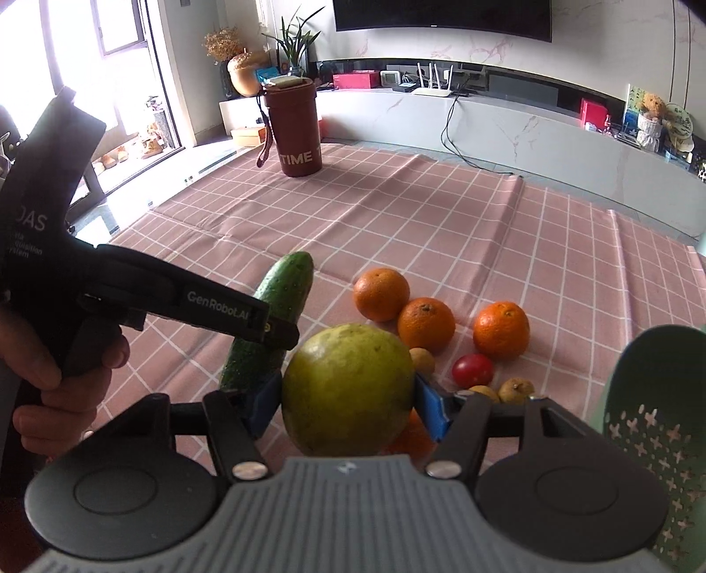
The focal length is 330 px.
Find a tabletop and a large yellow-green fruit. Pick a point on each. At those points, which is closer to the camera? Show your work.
Tabletop: pixel (397, 211), depth ~ 40.0 cm
Large yellow-green fruit: pixel (348, 389), depth ~ 10.8 cm
Compare the depths: 10.8 < 40.0
Closer: large yellow-green fruit
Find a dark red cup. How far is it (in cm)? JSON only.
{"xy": [296, 128], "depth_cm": 45.2}
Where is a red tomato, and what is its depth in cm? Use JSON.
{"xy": [472, 370], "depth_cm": 20.9}
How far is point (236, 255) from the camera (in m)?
0.361
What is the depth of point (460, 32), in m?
1.236
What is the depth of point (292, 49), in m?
1.660
